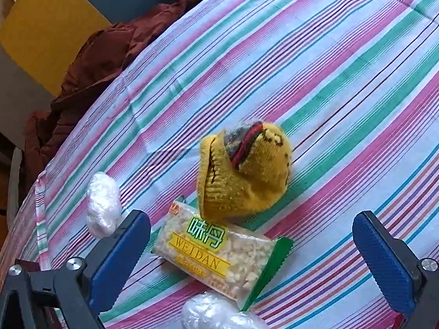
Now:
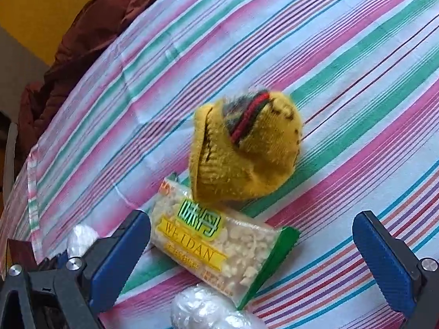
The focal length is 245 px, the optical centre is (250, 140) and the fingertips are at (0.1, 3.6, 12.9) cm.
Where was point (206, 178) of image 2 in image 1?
[212, 197]
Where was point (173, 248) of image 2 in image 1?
[183, 260]
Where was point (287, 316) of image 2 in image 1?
[286, 318]
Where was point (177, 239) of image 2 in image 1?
[187, 252]
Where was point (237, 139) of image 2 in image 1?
[237, 163]
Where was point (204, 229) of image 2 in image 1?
[210, 242]
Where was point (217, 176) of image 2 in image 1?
[221, 195]
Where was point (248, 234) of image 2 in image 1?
[249, 244]
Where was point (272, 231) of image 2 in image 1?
[269, 241]
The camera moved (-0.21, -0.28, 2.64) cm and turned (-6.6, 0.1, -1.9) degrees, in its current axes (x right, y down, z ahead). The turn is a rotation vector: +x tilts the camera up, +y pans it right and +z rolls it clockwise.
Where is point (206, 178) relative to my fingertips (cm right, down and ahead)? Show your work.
Match in image 1: (212, 197)
Lens distortion: small
Without the rotation = (212, 197) rotated by (6.6, -0.1, 1.9) degrees = (211, 167)
Disparity in y = 167 - 178 = -11 px
Pixels from centre = 167 - 140 = 27 px
Depth = (focal length * move down - pixels from centre * move ahead) / disparity = (245 * (-0.28) - 27 * 2.64) / (-11) = (-68.6 - 71.28) / (-11) = -139.88 / (-11) = 12.7 cm
Right of the camera = (x - centre x) * depth / focal length = (206 - 250) * 12.7 / 245 = -2.3 cm
Down from the camera = (y - centre y) * depth / focal length = (178 - 140) * 12.7 / 245 = 2.0 cm
Offset = (right, down, depth) - fingertips = (-2.3, 2.0, 12.7) - (0.1, 3.6, 12.9) = (-2.4, -1.6, -0.2) cm
Between the fingers? maybe
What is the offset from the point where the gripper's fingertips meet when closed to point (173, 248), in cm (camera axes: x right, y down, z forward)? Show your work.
Match in image 1: (183, 260)
Lens distortion: too large to triangulate
Depth by eye ~ 14.5 cm
Right of the camera ~ -5.1 cm
Down from the camera ~ 7.2 cm
Offset = (right, down, depth) - fingertips = (-5.1, 7.2, 14.5) - (0.1, 3.6, 12.9) = (-5.2, 3.6, 1.6) cm
Between the fingers? no
